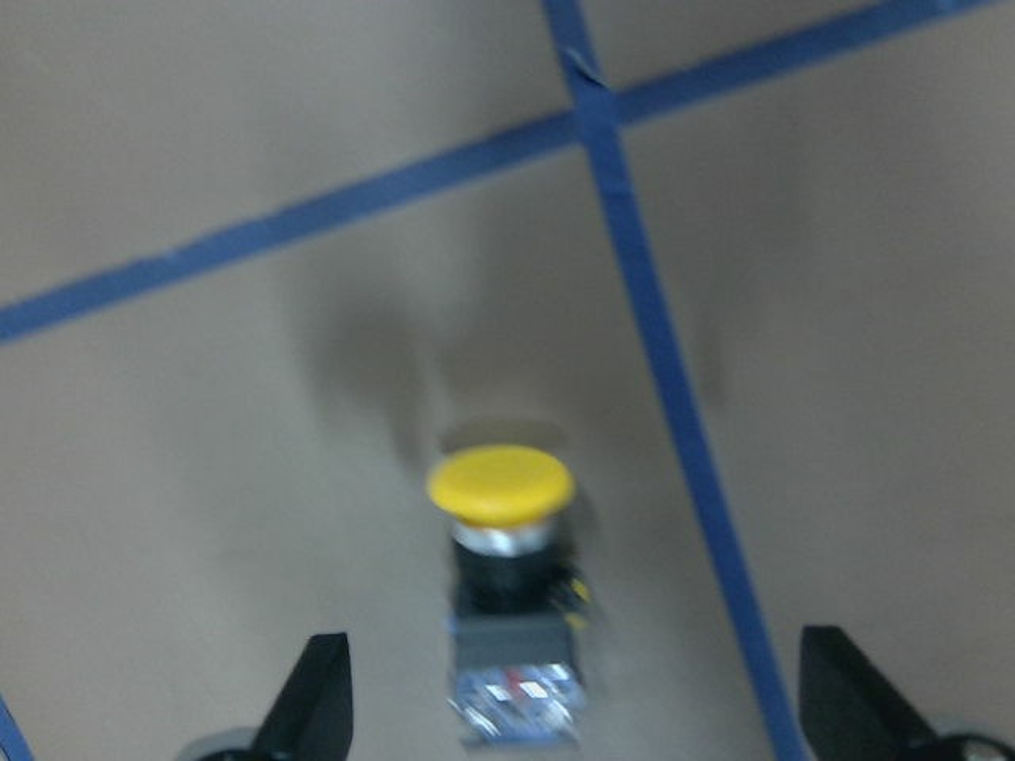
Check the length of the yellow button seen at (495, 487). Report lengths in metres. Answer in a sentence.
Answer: Measured along its longest side, the yellow button seen at (495, 487) is about 0.040 m.
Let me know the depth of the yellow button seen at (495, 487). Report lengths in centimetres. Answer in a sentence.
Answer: Along the camera's viewing axis, the yellow button seen at (495, 487) is 19.7 cm out.
